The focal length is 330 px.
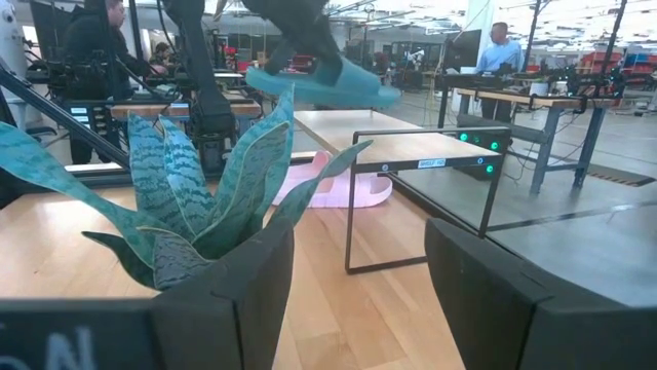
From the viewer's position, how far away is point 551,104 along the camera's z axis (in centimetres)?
298.5

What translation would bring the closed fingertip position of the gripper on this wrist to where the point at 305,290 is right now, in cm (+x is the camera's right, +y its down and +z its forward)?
(-3.7, 10.4, 27.8)

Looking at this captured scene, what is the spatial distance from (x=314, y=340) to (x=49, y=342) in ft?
1.023

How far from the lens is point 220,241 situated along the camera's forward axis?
6.59 inches

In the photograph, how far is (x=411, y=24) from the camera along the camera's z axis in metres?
3.881

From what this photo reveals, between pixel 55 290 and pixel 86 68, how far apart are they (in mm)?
1796

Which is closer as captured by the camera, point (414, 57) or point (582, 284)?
point (582, 284)

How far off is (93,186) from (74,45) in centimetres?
159.6

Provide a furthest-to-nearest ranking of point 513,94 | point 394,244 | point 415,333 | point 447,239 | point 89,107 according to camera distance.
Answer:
point 513,94, point 89,107, point 394,244, point 415,333, point 447,239

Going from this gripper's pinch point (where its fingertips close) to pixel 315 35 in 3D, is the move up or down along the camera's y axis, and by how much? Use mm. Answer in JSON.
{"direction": "up", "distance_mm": 255}

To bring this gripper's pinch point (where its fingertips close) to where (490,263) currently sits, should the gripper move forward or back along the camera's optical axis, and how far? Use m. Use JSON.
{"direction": "back", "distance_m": 0.035}

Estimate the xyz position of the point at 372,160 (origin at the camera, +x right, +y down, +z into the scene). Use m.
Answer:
(0.050, -0.028, 0.384)

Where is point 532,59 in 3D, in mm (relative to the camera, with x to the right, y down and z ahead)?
(2185, -1346, 3533)

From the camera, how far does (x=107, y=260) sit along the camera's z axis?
42.7 cm

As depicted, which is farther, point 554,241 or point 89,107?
point 554,241

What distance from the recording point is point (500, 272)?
0.070m

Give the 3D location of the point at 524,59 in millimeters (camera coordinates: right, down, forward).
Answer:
(2107, -1353, 3552)

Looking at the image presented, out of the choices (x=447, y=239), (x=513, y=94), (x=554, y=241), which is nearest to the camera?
(x=447, y=239)

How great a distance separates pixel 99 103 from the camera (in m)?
1.654

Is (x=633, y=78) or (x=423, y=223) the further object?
(x=633, y=78)

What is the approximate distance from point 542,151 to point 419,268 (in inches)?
132.10

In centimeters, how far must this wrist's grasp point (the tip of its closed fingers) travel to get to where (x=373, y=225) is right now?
43.7

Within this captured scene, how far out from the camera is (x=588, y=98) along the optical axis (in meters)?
3.069

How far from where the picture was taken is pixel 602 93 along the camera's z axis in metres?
3.193

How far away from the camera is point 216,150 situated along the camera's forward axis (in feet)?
2.347

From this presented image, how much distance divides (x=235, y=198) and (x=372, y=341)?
0.230m

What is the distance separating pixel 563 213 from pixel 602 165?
1.623m
